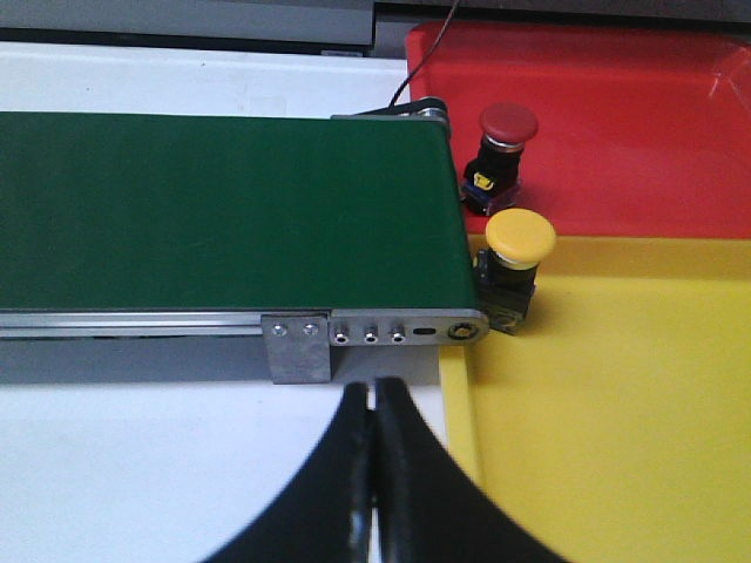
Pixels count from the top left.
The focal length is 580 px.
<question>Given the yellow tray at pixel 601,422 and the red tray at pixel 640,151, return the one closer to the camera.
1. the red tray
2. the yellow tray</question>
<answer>2</answer>
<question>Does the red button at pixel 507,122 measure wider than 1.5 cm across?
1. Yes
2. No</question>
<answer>1</answer>
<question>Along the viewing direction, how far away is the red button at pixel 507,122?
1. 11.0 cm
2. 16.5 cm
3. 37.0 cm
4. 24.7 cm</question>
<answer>3</answer>
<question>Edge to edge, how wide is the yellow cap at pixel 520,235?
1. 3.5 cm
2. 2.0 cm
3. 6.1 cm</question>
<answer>1</answer>
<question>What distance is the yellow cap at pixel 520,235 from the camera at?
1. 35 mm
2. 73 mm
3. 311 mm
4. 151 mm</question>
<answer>3</answer>
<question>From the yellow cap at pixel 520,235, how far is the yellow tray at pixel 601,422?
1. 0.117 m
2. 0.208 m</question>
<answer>1</answer>
